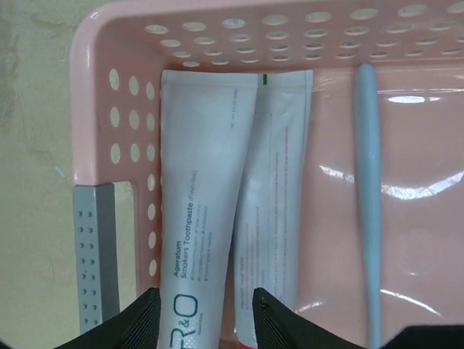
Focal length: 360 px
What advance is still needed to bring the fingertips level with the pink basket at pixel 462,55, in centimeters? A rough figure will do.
8
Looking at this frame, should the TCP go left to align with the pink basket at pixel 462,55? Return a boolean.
False
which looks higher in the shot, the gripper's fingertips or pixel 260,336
The gripper's fingertips
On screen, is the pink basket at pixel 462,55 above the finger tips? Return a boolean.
True
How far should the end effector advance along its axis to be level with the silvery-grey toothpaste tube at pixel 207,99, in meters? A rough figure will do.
0.08
